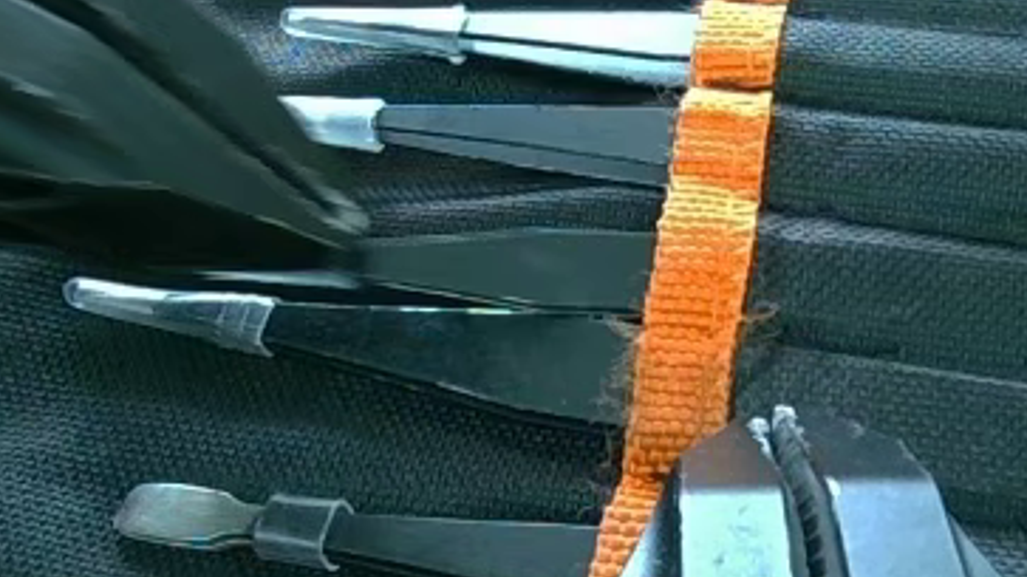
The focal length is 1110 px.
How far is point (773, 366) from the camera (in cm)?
11.2
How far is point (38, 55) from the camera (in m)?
0.098
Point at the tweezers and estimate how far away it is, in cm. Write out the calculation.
Position in the image: (533, 564)
Edge pixels: (114, 519), (586, 571)
Apparent size = √((586 - 114)² + (571 - 519)²) = 475 px
Real size ≈ 4.8 cm
Distance = focal length · real size / apparent size = 1110 · 4.8 / 475 = 11.2 cm
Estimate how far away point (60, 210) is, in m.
0.103
